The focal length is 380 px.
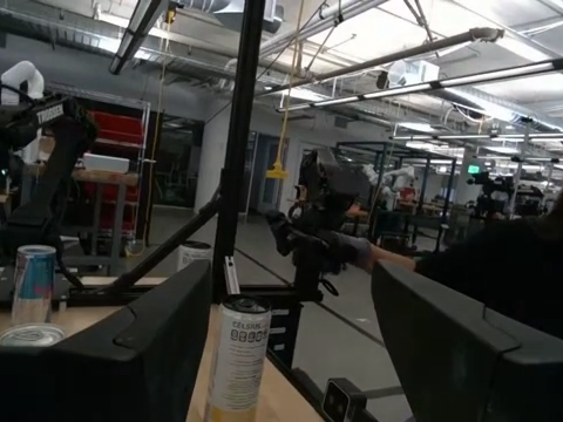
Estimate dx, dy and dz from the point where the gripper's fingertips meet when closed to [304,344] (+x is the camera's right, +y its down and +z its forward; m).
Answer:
(0.159, 0.950, 2.655)

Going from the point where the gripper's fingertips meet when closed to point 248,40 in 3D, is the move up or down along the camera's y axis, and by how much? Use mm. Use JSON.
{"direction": "up", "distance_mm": 371}

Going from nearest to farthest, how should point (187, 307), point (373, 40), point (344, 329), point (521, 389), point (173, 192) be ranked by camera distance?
point (521, 389) < point (187, 307) < point (344, 329) < point (373, 40) < point (173, 192)

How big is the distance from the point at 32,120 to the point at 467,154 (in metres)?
4.86

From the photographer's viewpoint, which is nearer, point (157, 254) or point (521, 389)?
point (521, 389)

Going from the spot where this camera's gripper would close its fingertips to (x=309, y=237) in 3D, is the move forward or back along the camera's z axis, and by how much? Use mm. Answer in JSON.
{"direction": "forward", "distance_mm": 688}

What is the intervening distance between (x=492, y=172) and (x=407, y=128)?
1.12 meters

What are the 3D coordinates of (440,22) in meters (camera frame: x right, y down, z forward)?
(1.426, -1.693, 3.472)

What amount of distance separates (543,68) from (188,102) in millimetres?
3940

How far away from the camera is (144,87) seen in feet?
16.31

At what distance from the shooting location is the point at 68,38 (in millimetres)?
4532

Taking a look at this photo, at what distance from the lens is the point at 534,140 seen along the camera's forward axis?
4.47 metres

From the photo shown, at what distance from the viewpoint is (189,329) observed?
81 millimetres

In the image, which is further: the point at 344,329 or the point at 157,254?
the point at 344,329

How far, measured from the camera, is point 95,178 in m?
2.57

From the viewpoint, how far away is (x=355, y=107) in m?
5.04

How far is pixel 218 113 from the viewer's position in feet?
17.11

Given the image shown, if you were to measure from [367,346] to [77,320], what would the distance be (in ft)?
8.56

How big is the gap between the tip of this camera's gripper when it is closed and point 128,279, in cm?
71.5

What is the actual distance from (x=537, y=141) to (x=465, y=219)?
4.477 feet

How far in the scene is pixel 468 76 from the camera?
12.815 ft

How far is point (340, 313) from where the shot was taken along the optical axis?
11.345 ft

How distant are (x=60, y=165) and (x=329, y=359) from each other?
2305mm

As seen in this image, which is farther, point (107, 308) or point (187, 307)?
point (107, 308)

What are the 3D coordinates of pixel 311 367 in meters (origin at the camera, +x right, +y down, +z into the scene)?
(0.191, 1.008, 2.441)

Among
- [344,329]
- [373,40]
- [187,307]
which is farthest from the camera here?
[373,40]

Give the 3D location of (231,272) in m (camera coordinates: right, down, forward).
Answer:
(-0.108, 0.133, 0.814)
